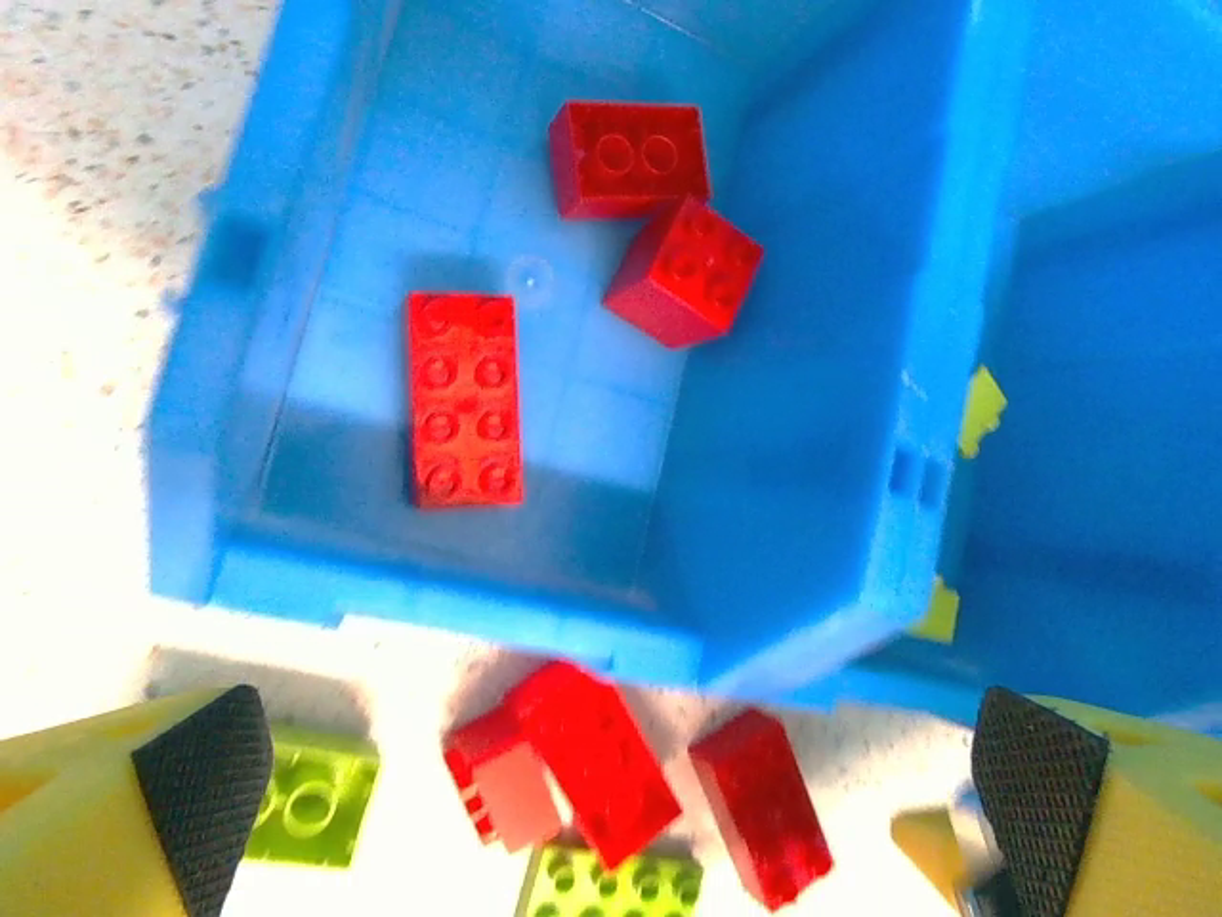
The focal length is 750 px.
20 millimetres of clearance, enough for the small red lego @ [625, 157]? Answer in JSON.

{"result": false}

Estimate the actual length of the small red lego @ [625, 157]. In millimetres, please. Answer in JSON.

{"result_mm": 51}

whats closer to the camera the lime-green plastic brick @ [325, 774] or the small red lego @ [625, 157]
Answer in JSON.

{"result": "lime-green plastic brick"}

